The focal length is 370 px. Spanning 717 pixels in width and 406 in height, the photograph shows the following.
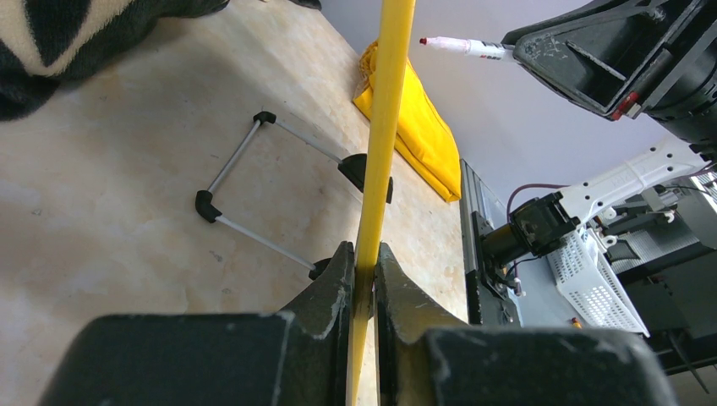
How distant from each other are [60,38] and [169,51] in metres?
0.148

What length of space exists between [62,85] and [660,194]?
1.319 meters

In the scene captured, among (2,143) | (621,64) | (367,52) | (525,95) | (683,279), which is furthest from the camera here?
(683,279)

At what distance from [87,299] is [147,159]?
4.10 inches

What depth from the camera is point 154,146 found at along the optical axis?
0.851 feet

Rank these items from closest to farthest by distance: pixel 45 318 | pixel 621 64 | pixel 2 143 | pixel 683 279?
pixel 45 318 → pixel 2 143 → pixel 621 64 → pixel 683 279

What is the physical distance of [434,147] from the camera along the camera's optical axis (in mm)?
646

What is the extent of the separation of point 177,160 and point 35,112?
8.2cm

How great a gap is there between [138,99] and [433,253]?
385 millimetres

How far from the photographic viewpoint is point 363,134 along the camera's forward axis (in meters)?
0.547

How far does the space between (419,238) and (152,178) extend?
343mm

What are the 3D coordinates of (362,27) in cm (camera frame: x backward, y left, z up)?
(-77.3, 0.5, 37.3)

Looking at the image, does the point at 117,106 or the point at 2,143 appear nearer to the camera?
the point at 2,143

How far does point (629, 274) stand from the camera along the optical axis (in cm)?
450.6

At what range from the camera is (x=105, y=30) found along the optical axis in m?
0.206

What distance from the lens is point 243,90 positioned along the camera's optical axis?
0.378 meters

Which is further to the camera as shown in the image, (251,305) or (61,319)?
(251,305)

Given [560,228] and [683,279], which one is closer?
[560,228]

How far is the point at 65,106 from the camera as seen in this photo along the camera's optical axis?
22.6 cm

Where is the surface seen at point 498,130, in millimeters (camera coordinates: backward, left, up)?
(-850, -312, 169)

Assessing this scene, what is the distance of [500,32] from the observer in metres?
0.733

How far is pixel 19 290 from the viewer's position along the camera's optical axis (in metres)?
0.165

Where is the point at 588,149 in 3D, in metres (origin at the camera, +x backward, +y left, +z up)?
(-0.838, -0.519, 0.124)
